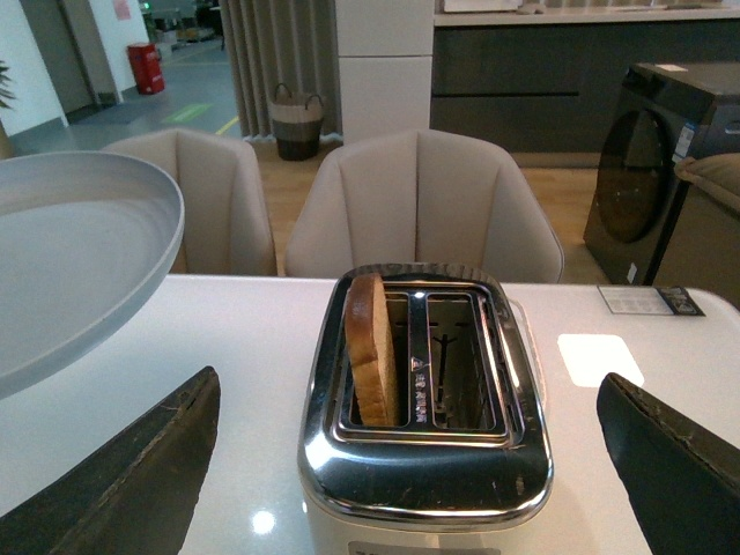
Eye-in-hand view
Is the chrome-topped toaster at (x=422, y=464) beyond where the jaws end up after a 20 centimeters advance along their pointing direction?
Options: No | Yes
No
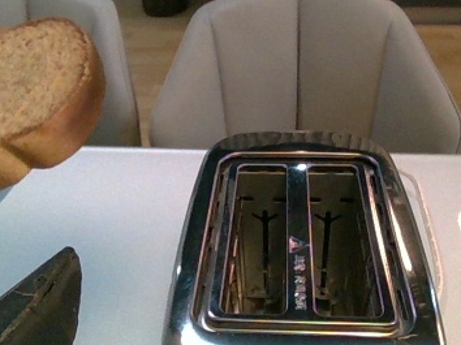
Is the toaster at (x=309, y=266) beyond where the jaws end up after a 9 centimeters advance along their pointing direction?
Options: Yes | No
Yes
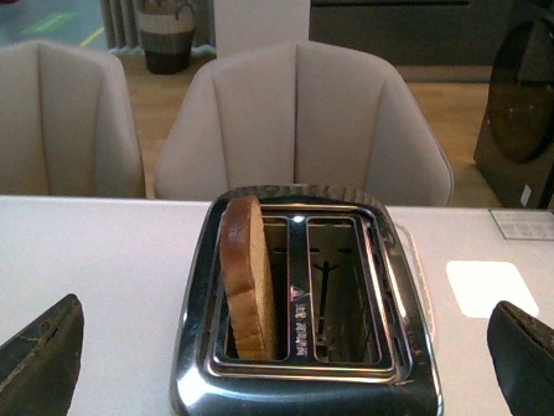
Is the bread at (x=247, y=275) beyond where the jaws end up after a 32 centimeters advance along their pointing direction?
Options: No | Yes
No
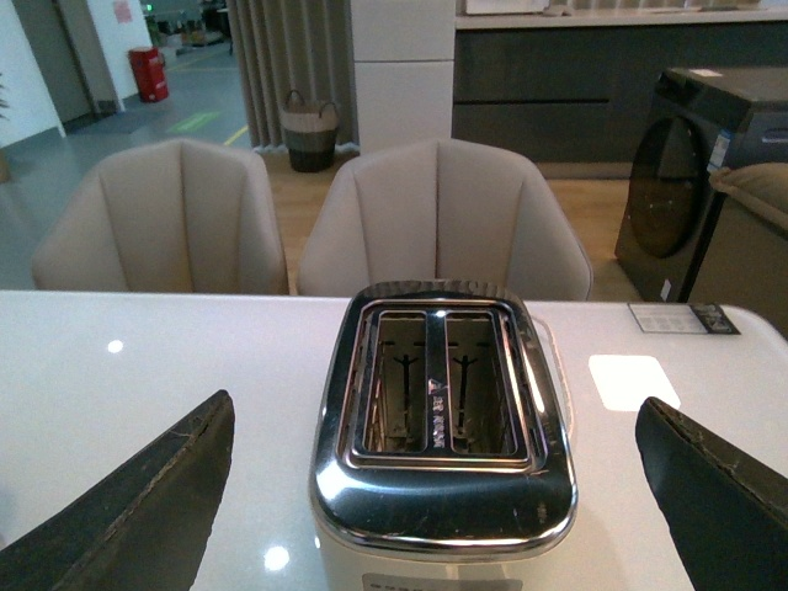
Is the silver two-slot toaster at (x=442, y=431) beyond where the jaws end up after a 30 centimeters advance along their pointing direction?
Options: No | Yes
No
